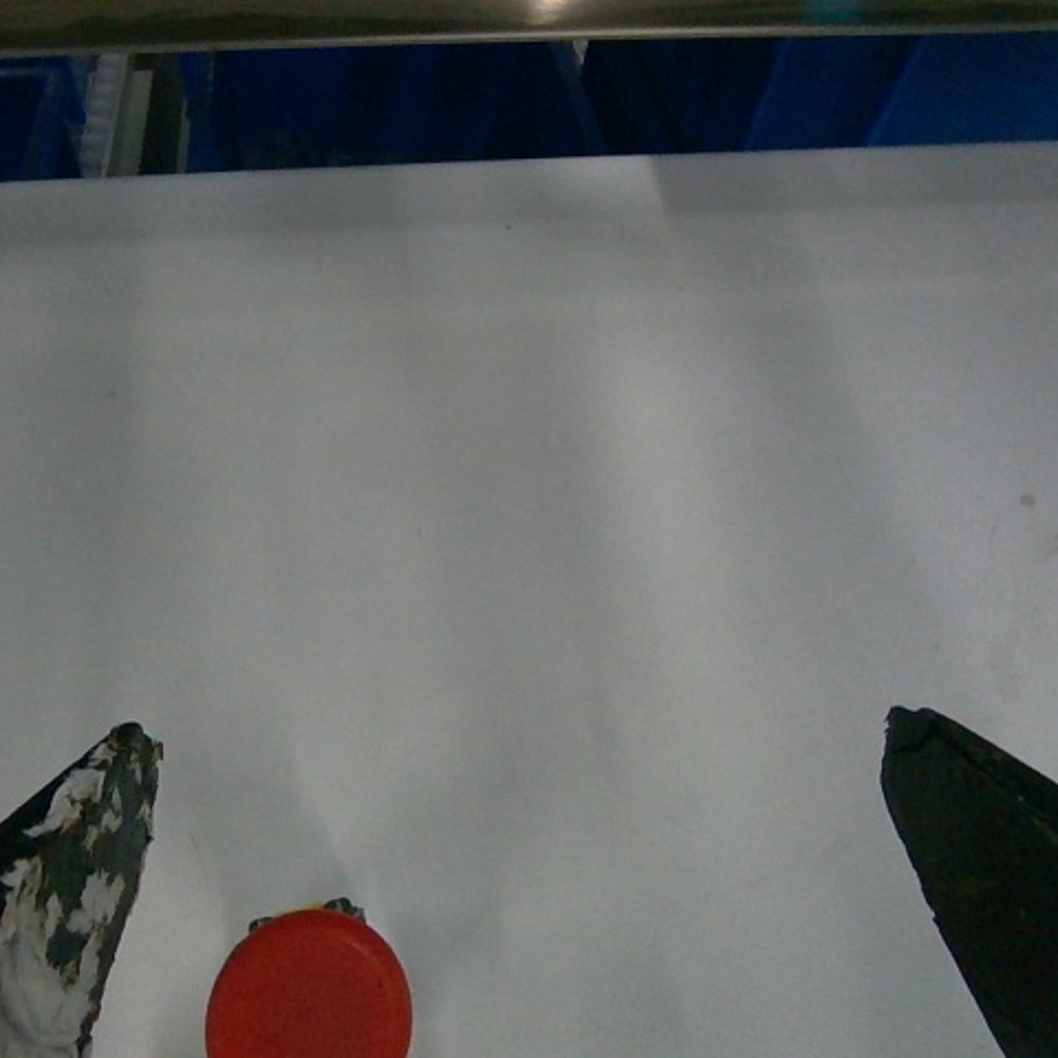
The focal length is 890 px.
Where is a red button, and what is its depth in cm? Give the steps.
Position in the image: (309, 992)
Opposite edges: (217, 980), (406, 980)
Size in the image = 406 − 217 = 189 px
Real size ≈ 3.3 cm
Depth = focal length × real size ÷ size in the image = 890 × 3.3 ÷ 189 = 15.5 cm
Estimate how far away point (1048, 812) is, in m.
0.079
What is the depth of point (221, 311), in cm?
31.3
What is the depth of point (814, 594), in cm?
28.1
